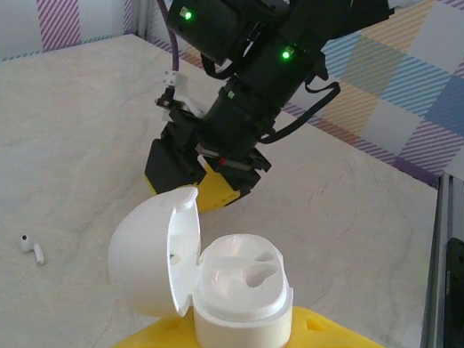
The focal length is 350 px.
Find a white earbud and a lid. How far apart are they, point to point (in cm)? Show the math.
White earbud: at (27, 244), depth ≈ 32.0 cm
Lid: at (155, 244), depth ≈ 7.1 cm
Gap across the image ≈ 18.4 cm
Depth gap = 32.0 - 7.1 = 24.9 cm
Straight-line distance = √(gap across the image² + depth gap²) = √(18.4² + 24.9²) = 31.0 cm
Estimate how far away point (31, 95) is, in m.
0.504
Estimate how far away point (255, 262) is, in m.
0.078
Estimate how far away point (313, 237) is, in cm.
44.3
